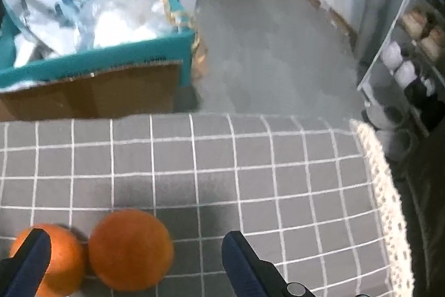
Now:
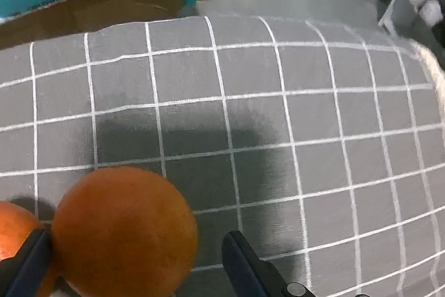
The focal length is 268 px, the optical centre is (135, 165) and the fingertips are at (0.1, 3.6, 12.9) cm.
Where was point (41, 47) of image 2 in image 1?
[79, 125]
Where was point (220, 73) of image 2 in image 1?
[195, 156]
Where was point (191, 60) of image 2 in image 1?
[177, 146]
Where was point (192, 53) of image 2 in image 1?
[178, 142]
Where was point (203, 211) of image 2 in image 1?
[178, 240]
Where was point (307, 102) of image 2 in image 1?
[252, 174]
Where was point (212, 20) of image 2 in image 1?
[193, 118]
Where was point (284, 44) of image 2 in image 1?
[239, 136]
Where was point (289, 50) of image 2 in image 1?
[243, 140]
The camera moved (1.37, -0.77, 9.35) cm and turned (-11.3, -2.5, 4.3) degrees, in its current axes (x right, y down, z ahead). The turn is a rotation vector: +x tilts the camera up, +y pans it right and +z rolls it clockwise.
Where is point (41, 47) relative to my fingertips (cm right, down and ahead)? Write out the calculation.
In image 1: (79, 125)
Lens distortion: too large to triangulate
Depth ~ 16.2 cm
Right of the camera ~ -6.4 cm
Down from the camera ~ -8.0 cm
From the fingertips = (right, down, depth) - fingertips = (-6.4, -8.0, 16.2) - (0.1, 3.6, 12.9) = (-6.5, -11.6, 3.3) cm
Would the fingertips close on that exact spot? no
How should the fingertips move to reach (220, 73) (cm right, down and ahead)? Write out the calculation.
In image 1: (195, 156)
Lens distortion: too large to triangulate
Depth ~ 14.9 cm
Right of the camera ~ 5.1 cm
Down from the camera ~ -5.5 cm
From the fingertips = (right, down, depth) - fingertips = (5.1, -5.5, 14.9) - (0.1, 3.6, 12.9) = (5.0, -9.1, 2.0) cm
Would the fingertips close on that exact spot? no
